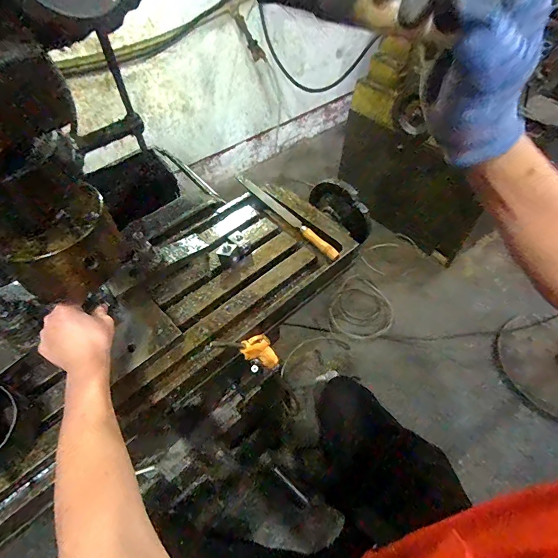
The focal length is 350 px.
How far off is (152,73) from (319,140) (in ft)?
3.890

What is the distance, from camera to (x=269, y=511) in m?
0.569

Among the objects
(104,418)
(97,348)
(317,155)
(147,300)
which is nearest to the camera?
(104,418)

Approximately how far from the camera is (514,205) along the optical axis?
0.285m

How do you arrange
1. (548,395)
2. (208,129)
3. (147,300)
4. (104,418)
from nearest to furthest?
(104,418) → (147,300) → (548,395) → (208,129)

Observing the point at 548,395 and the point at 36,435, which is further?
the point at 548,395

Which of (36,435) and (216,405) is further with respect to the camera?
(216,405)

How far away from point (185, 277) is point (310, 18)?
5.330 feet

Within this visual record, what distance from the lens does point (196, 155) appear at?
1926mm

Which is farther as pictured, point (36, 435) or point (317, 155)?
point (317, 155)

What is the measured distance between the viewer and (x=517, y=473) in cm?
117.8

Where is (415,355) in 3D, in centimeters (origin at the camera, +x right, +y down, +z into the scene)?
(55.9, 31.2, 146.6)

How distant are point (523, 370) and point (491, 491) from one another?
499mm

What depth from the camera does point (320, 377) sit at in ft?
3.827

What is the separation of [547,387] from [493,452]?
36.0 cm

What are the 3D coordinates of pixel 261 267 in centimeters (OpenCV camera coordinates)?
(-3.0, -1.9, 59.9)

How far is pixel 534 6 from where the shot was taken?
206 millimetres

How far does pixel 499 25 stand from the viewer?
190 mm

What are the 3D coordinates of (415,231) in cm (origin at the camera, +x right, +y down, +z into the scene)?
(68.6, -24.1, 182.1)

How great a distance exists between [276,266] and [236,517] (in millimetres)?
405

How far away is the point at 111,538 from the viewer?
0.768ft

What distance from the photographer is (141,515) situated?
0.276m

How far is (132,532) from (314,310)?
131.1cm
